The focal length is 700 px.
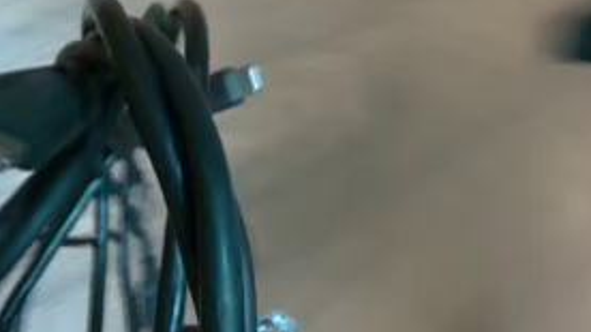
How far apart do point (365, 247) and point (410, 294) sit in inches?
2.25

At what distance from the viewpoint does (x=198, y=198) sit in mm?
90

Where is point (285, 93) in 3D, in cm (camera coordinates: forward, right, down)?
(53.8, -0.8, -5.7)

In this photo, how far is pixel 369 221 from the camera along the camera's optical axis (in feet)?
1.855

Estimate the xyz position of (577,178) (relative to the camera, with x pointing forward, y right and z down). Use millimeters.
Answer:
(692, 269, 11)

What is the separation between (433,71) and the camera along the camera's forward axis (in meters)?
0.614

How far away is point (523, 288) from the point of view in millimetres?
642

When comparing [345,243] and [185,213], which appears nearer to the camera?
[185,213]

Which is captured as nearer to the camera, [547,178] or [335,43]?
[335,43]

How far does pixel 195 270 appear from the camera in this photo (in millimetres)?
88

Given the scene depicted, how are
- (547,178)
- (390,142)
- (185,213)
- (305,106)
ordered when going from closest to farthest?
(185,213), (305,106), (390,142), (547,178)

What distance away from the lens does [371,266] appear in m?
0.562

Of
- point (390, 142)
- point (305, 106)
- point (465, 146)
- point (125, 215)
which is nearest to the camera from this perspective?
point (125, 215)

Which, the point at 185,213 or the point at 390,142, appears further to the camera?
the point at 390,142

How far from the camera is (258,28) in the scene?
1.743 ft

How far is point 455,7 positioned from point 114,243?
372 mm

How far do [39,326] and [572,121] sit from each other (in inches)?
20.69

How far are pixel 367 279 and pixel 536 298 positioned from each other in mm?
184

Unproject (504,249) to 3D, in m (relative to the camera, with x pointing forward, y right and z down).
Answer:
(0.635, 0.182, 0.072)

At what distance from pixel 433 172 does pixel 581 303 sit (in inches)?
8.10

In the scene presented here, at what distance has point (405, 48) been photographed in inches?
23.70

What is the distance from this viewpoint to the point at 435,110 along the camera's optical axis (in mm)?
612

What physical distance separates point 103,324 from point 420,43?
13.84 inches
